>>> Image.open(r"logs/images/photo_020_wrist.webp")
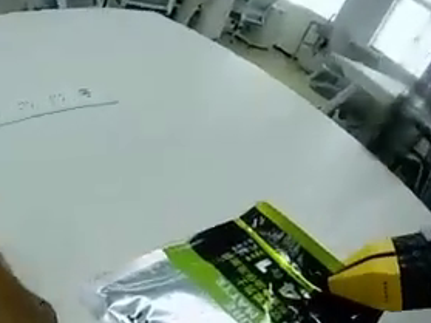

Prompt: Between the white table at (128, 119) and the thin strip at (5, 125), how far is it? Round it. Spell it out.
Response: fifteen centimetres

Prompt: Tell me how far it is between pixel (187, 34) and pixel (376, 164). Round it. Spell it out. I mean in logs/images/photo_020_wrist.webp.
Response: fifty-seven centimetres

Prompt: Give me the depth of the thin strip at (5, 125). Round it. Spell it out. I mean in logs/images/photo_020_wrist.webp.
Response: thirty-one centimetres

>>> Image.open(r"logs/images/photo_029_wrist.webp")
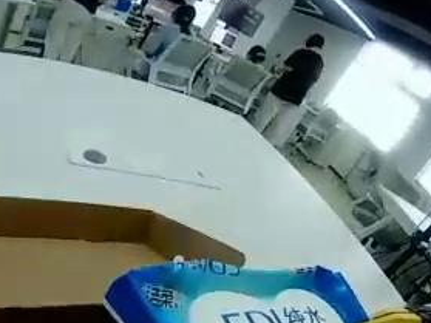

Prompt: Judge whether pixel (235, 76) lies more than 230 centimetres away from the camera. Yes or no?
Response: yes

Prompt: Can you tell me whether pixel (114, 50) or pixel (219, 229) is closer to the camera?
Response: pixel (219, 229)

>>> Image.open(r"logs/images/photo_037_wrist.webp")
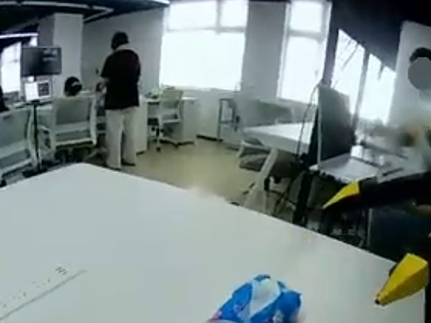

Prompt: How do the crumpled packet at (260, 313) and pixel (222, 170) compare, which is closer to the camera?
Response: the crumpled packet at (260, 313)

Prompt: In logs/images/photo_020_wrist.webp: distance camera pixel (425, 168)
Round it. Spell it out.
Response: one hundred fifty-nine centimetres

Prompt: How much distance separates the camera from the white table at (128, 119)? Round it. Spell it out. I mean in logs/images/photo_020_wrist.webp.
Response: thirty-eight centimetres

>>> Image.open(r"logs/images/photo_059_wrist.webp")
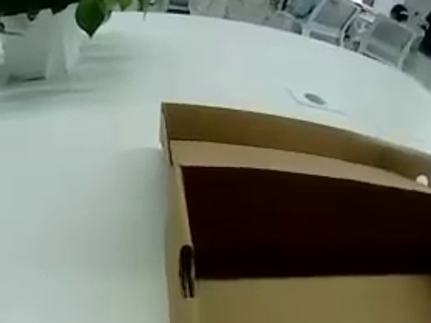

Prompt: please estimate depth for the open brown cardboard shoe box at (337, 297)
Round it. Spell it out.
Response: twenty-four centimetres

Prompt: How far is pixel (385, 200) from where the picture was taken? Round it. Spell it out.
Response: twenty-four centimetres

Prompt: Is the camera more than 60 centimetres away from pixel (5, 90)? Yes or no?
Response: no

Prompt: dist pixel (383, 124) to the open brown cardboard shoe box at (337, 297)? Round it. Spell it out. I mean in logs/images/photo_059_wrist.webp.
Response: forty-five centimetres

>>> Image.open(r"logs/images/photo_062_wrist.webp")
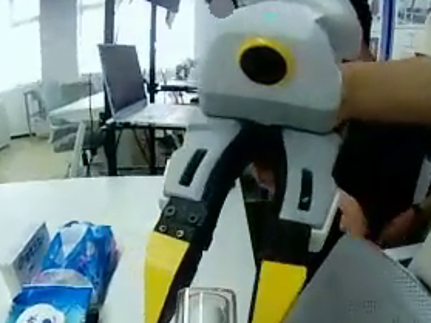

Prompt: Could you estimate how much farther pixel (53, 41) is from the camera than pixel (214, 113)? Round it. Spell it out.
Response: three hundred seventy-eight centimetres

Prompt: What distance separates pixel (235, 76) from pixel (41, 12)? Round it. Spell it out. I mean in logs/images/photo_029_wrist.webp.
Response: one hundred ninety-one centimetres

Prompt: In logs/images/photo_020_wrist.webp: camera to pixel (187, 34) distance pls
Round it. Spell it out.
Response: eighty-four centimetres

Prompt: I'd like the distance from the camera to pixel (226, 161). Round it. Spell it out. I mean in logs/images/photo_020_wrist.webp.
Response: thirty-eight centimetres

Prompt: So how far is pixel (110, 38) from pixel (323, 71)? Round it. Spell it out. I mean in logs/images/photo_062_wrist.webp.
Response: one hundred one centimetres

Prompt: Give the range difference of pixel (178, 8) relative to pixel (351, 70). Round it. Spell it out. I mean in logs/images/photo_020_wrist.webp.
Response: one hundred thirty-one centimetres

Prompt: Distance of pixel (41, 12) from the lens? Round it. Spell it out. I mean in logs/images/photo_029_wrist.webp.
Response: two hundred thirty-two centimetres

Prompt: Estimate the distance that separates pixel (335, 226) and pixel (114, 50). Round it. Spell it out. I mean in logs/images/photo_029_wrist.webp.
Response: two hundred sixty centimetres

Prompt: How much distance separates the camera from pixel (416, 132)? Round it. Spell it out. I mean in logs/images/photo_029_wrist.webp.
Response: four hundred two centimetres

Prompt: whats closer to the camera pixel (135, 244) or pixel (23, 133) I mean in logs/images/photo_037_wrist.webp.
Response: pixel (135, 244)

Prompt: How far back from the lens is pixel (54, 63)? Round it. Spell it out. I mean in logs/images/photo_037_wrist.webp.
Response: three hundred twenty-two centimetres

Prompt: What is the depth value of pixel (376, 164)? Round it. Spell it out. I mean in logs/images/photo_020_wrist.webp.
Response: fifty-nine centimetres

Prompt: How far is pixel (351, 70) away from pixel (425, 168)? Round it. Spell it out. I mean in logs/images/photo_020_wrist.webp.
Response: seventy-three centimetres

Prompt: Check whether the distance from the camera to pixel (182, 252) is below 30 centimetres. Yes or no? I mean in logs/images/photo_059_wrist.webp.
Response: yes

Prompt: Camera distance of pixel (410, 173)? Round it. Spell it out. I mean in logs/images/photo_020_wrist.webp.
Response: one hundred sixty-nine centimetres

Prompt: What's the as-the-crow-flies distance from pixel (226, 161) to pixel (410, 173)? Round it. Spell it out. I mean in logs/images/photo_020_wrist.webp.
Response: one hundred seventy-three centimetres

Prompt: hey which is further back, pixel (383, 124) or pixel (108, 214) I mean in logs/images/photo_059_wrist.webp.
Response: pixel (383, 124)

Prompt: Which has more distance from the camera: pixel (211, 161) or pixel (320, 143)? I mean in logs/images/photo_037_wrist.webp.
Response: pixel (211, 161)

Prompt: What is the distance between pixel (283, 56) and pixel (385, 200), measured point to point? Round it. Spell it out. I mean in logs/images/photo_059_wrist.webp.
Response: sixty centimetres

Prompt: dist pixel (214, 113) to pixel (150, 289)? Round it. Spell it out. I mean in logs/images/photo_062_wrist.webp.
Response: ten centimetres

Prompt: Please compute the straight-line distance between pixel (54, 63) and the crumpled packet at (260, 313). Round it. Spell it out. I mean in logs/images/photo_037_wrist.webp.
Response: three hundred sixty-three centimetres

